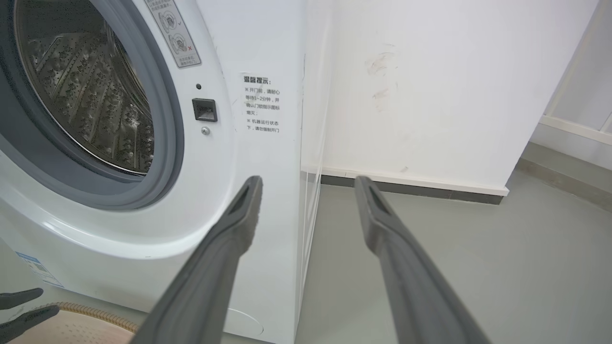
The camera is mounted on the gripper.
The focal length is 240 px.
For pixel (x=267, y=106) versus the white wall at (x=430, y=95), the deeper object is the white wall at (x=430, y=95).
